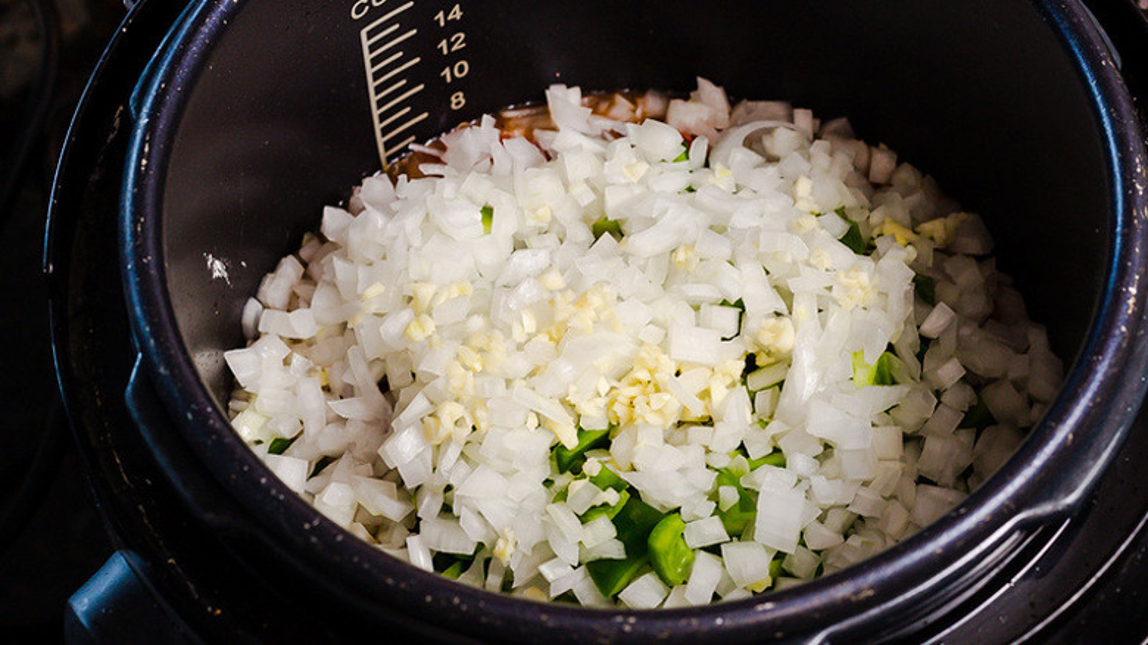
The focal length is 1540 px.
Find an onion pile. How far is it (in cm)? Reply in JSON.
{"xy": [639, 357], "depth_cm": 38.7}
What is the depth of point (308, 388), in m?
0.398
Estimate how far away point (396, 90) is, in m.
0.443
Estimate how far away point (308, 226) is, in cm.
44.5
